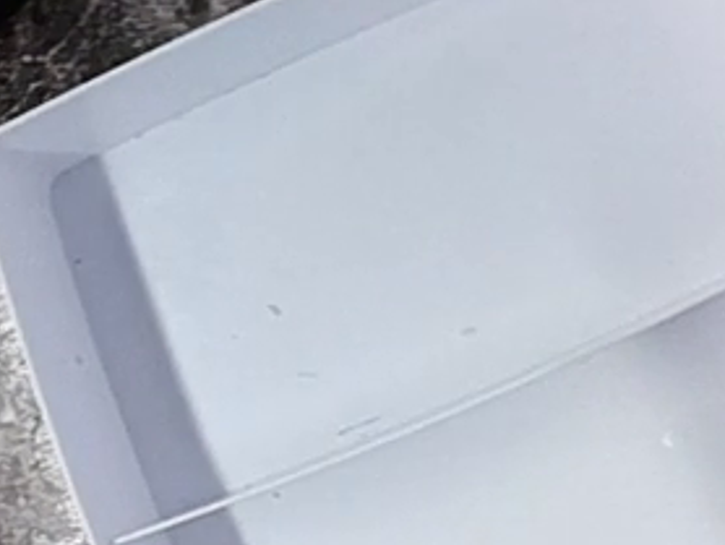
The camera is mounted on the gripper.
From the camera, how far is the spot at (488, 447)? [centimetres] Answer: Roughly 21.4 cm
what's the real distance the spot at (679, 6) to the spot at (178, 103)
[centimetres] Answer: Roughly 13.5 cm
Distance of the spot at (627, 525) relative to the spot at (123, 434)? [centimetres] Answer: Roughly 12.9 cm
Checking: how far is the spot at (316, 116) from the spot at (108, 58)? [centimetres] Answer: Roughly 6.6 cm
camera to the spot at (178, 103) distance pls
[centimetres] Answer: Roughly 22.9 cm
